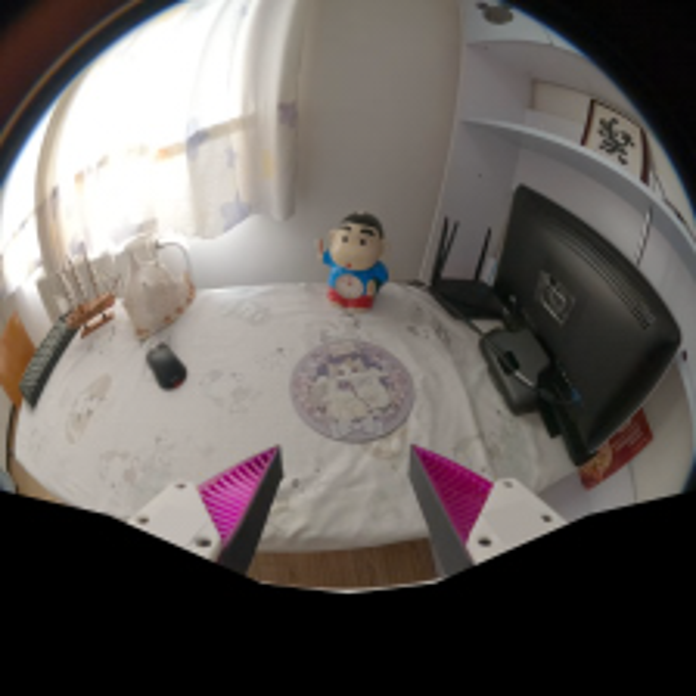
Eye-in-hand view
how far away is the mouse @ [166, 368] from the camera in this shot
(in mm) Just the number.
439

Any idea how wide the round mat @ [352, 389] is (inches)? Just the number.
8.8

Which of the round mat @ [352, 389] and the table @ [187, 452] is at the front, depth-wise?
table

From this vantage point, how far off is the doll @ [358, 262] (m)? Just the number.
0.532

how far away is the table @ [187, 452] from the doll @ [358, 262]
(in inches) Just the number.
18.6

